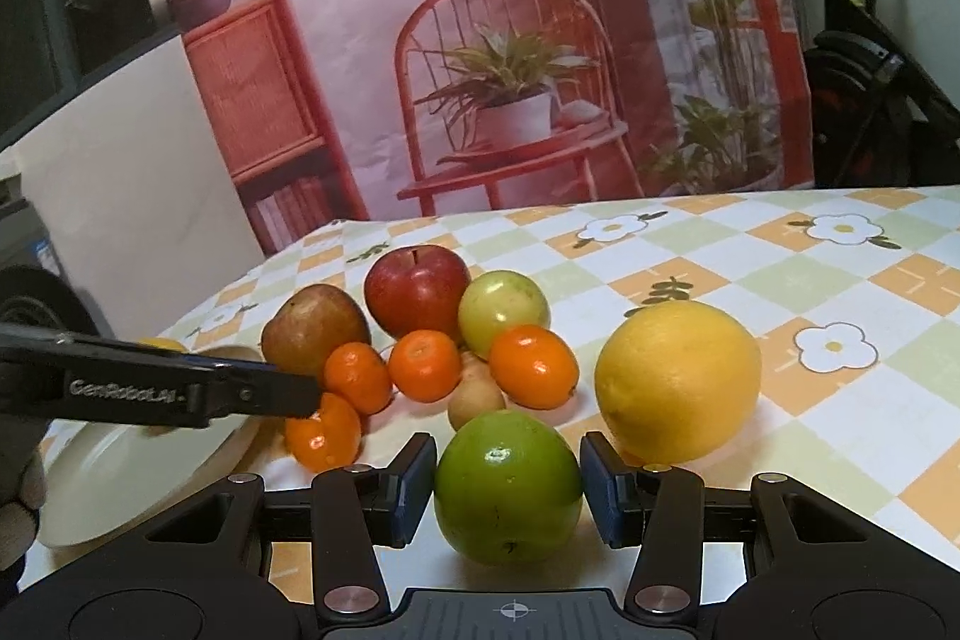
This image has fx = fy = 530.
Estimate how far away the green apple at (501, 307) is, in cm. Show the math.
Actual size ~ 4.7 cm
Opposite edges: (459, 329), (538, 288)
Size in pixels = sqrt((538 - 459)**2 + (329 - 288)**2) = 89 px
Distance from the camera = focal length * actual size / size in pixels = 530 * 4.7 / 89 = 28.0 cm
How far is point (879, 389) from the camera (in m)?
0.187
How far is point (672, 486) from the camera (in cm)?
9.6
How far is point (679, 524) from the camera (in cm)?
8.0
